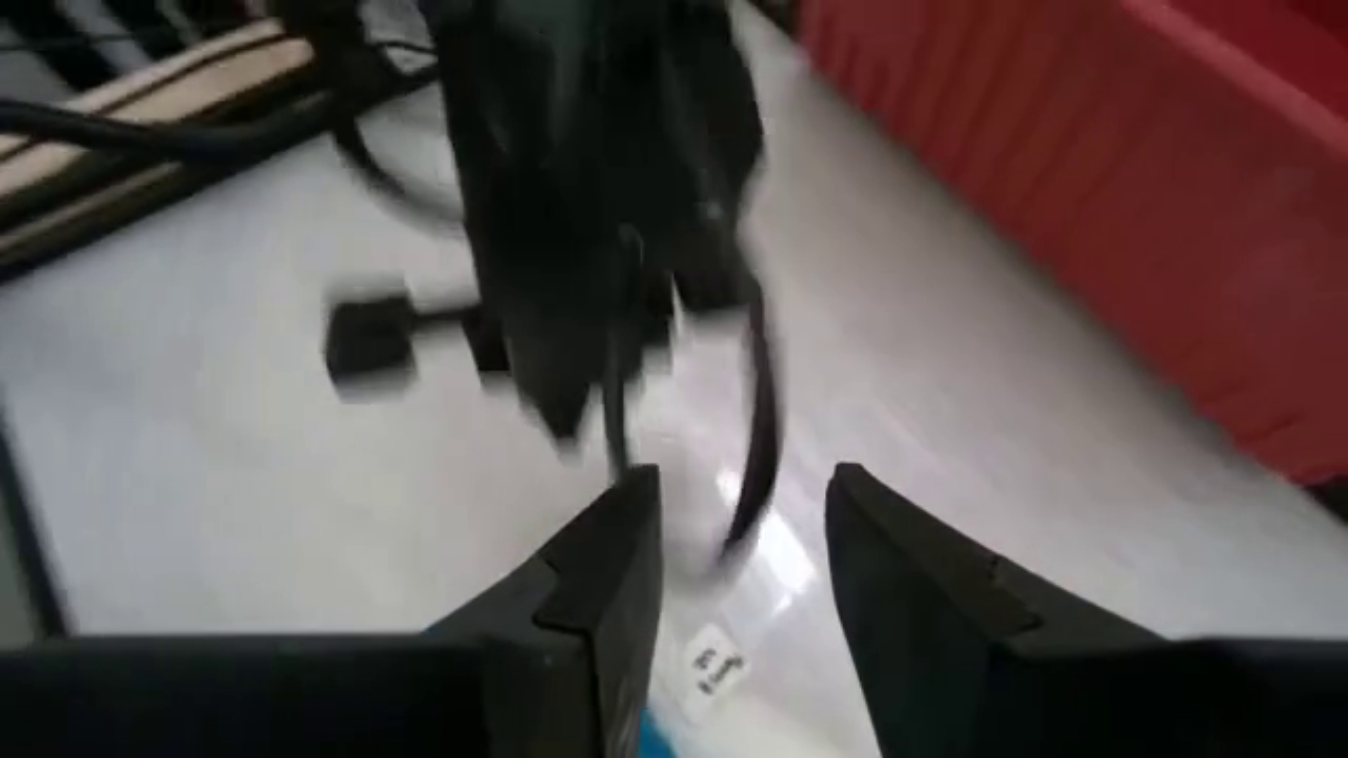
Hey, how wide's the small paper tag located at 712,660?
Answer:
About 4.5 cm.
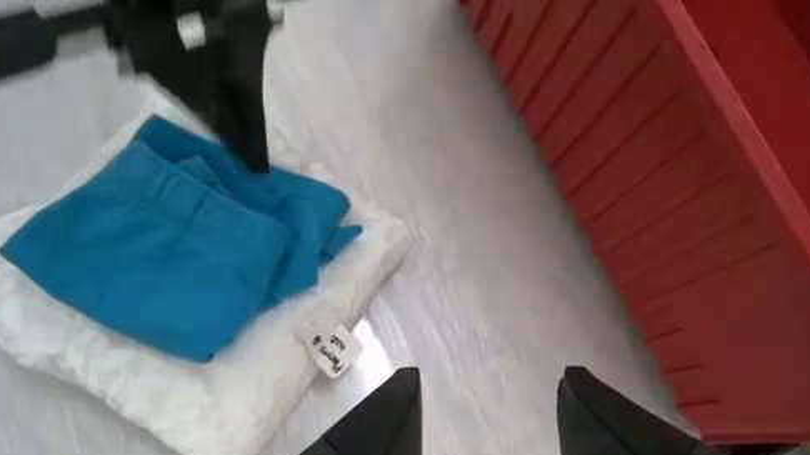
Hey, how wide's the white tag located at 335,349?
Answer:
About 4.7 cm.
